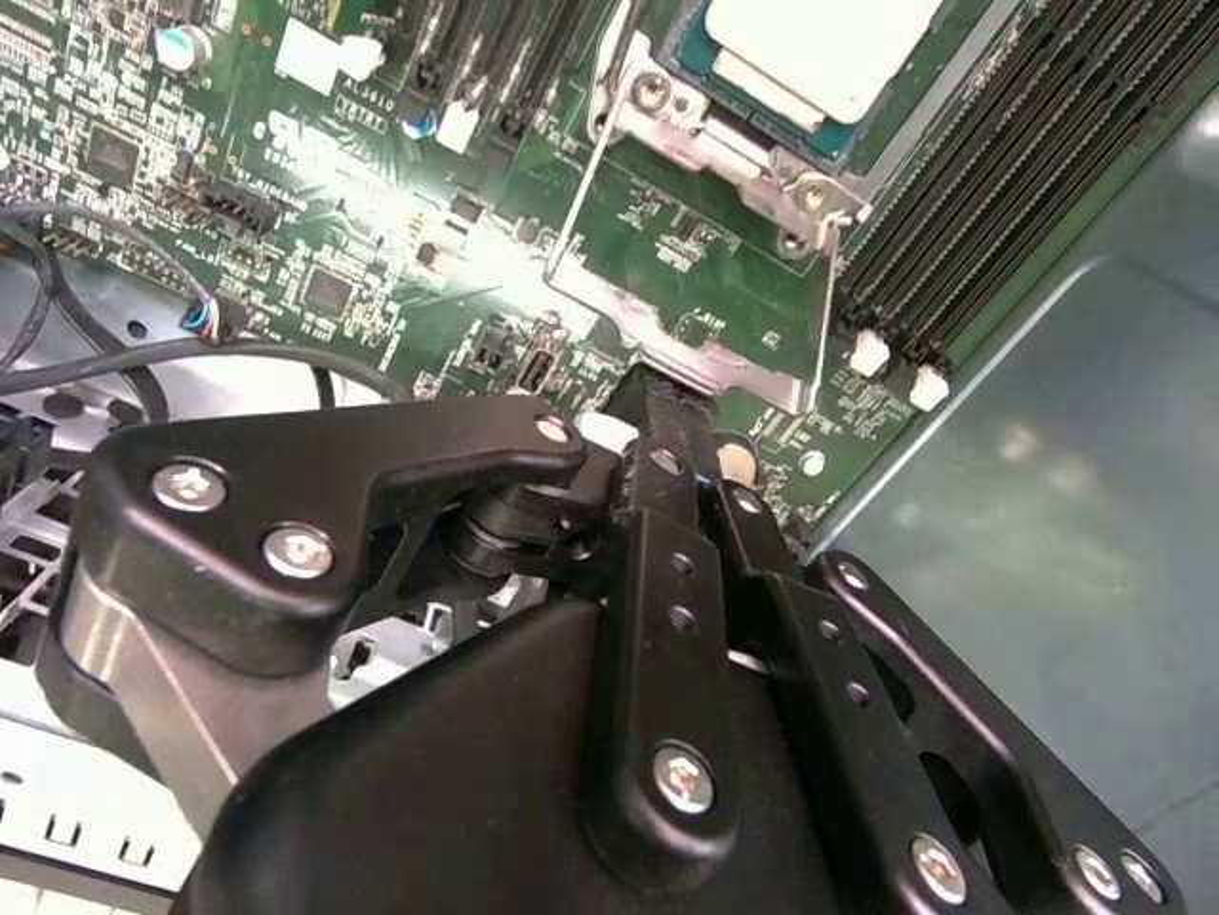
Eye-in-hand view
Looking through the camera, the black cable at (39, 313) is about 19.8 cm away.
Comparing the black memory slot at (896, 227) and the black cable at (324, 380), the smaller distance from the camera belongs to the black memory slot.
